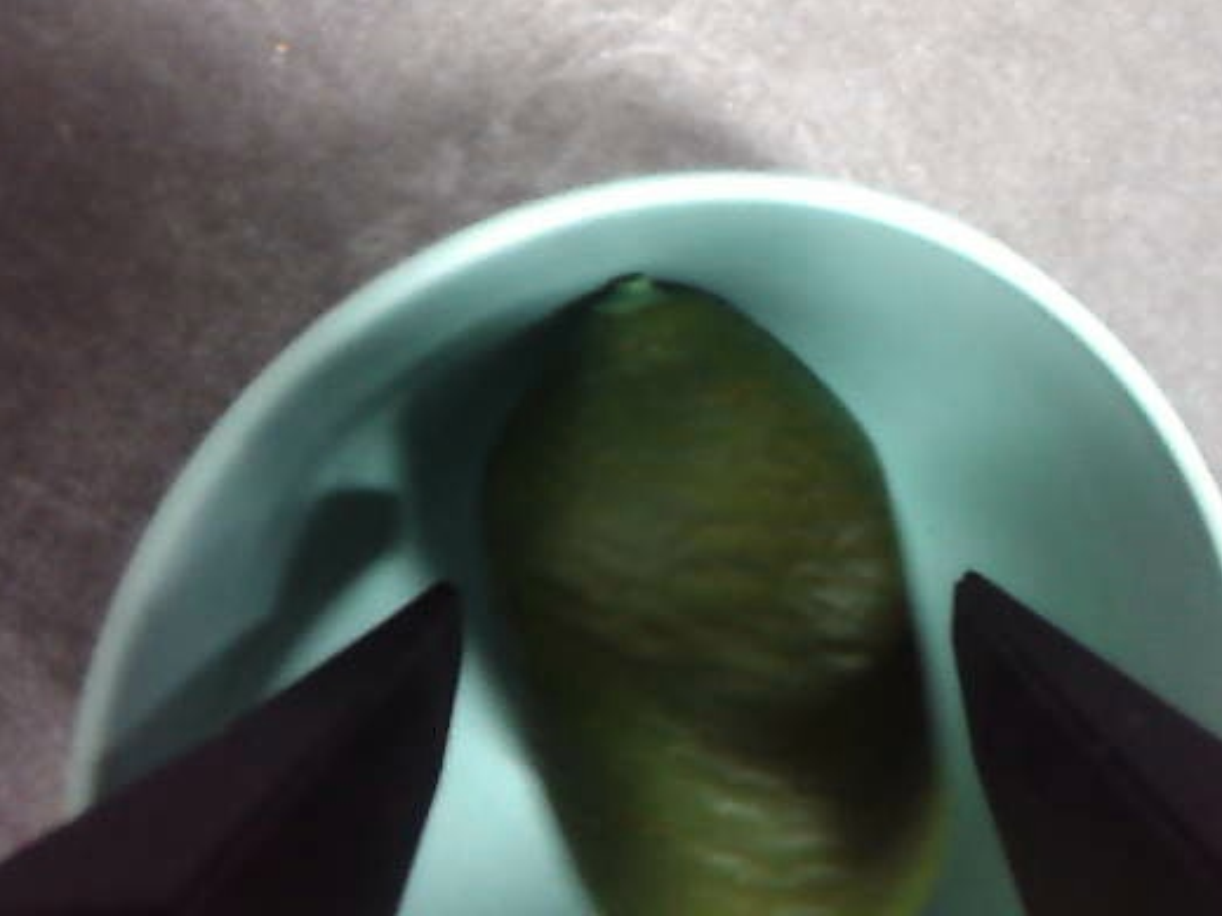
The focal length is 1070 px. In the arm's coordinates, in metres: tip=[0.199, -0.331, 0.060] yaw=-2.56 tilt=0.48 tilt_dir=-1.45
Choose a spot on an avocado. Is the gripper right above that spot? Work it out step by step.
Avocado: pixel (702, 603)
Where the gripper would land: (720, 609)
Offset right in the image ≈ -0.005 m
Offset up in the image ≈ 0.003 m
Image right, in the arm's axes = (cos(yaw), sin(yaw)) = (cos(-2.56), sin(-2.56)) = (-0.836, -0.549)
Image up, in the arm's axes = (-sin(yaw), cos(yaw)) = (0.549, -0.836)
Move = offset right · image right + offset up · image up = -0.005 · (-0.836, -0.549) + 0.003 · (0.549, -0.836) = (0.006, 0.000) m
New position = tip + move = (0.199, -0.331) + (0.006, 0.000) = (0.205, -0.331) m
Length of the move = √(0.006² + 0.000²) = 0.006 m
Lined up (within 0.02 m)? 0.006 < 0.02, so yes
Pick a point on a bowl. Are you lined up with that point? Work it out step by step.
Bowl: pixel (1041, 467)
Where the gripper would land: (720, 609)
Offset right in the image ≈ 0.043 m
Offset up in the image ≈ 0.016 m
Image right, in the arm's axes = (cos(yaw), sin(yaw)) = (cos(-2.56), sin(-2.56)) = (-0.836, -0.549)
Image up, in the arm's axes = (-sin(yaw), cos(yaw)) = (0.549, -0.836)
Move = offset right · image right + offset up · image up = 0.043 · (-0.836, -0.549) + 0.016 · (0.549, -0.836) = (-0.027, -0.037) m
New position = tip + move = (0.199, -0.331) + (-0.027, -0.037) = (0.172, -0.368) m
Length of the move = √((-0.027)² + (-0.037)²) = 0.046 m
Lined up (within 0.02 m)? 0.046 ≥ 0.02, so no
